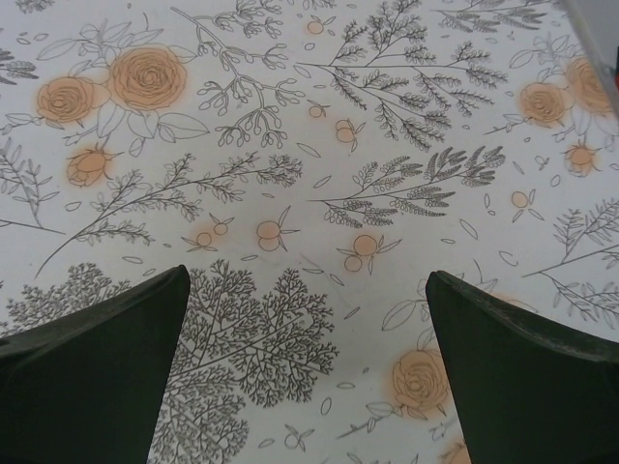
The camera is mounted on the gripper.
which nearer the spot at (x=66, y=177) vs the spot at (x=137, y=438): spot at (x=137, y=438)
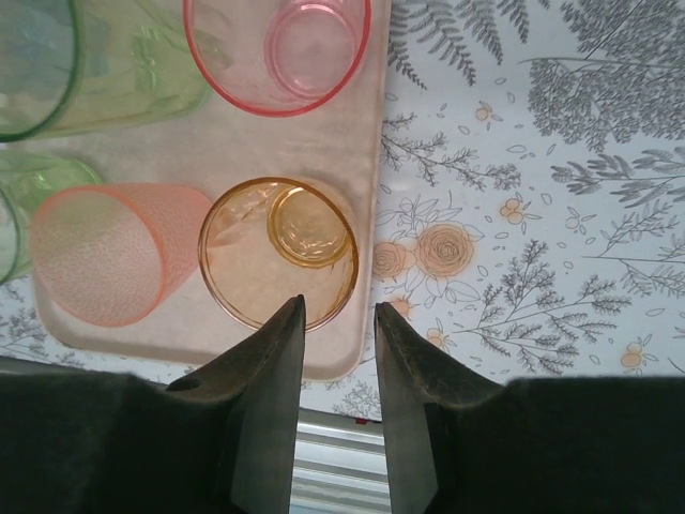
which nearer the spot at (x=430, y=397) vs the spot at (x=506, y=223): spot at (x=430, y=397)
